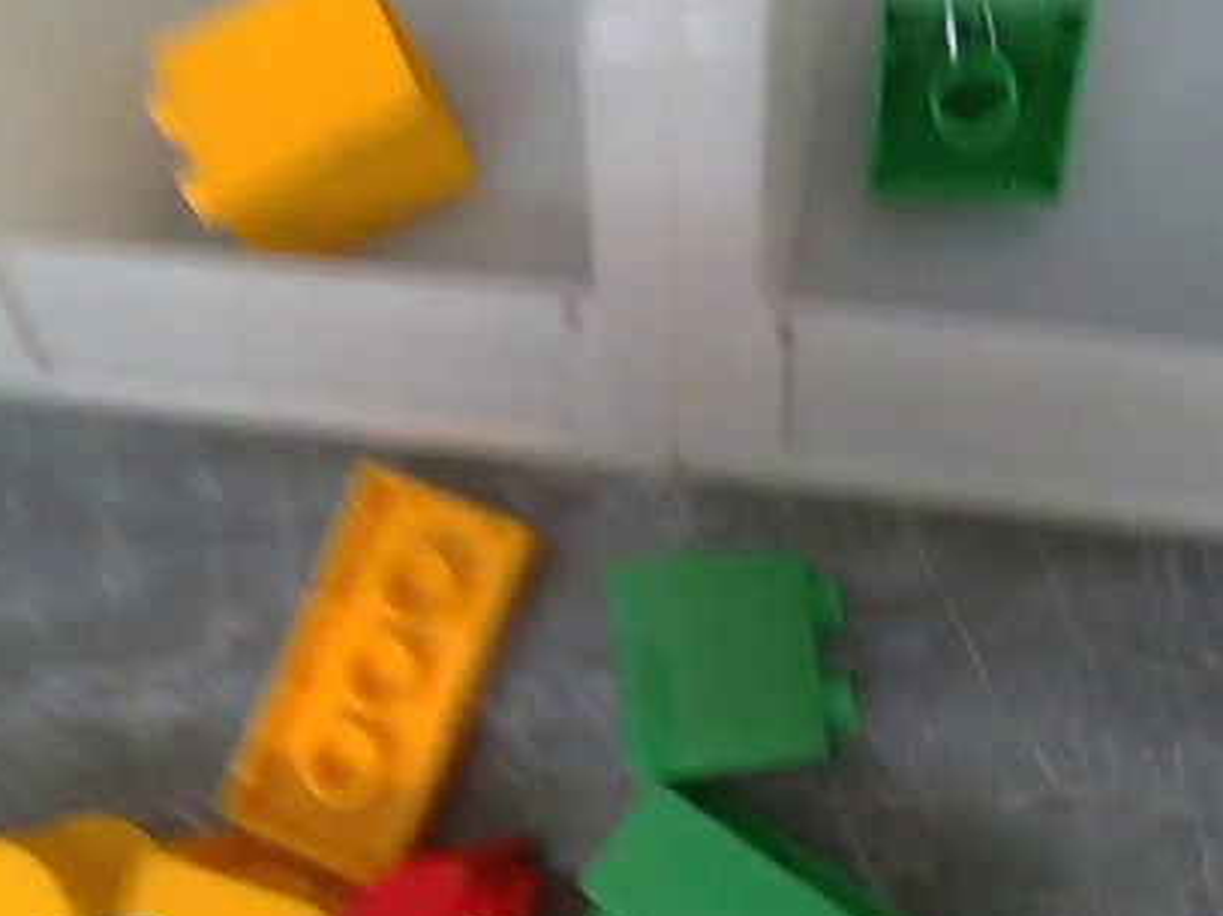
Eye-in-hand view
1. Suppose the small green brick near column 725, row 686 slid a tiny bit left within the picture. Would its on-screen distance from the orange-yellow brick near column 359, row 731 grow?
no
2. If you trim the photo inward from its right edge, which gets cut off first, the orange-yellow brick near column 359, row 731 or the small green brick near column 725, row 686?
the small green brick
